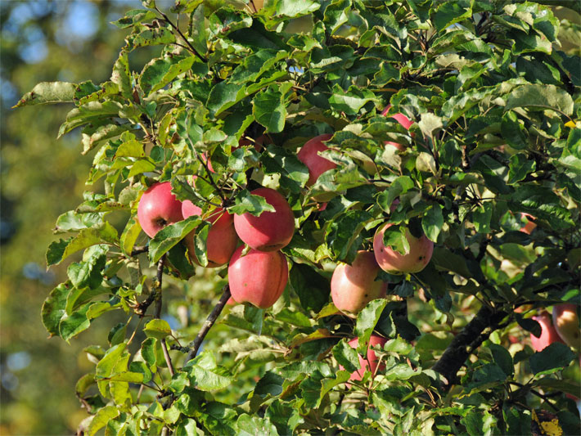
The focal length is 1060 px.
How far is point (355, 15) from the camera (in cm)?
125.1
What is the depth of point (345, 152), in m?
1.157
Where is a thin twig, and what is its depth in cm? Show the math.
Pixel: (159, 312)
Edges: (162, 256), (172, 376)
Size in the image = sqrt((172 - 162)^2 + (376 - 256)^2) = 120 px
Real size ≈ 15.0 cm
Distance = focal length * real size / size in the image = 1060 * 15.0 / 120 = 132.5 cm
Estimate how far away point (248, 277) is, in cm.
129.3
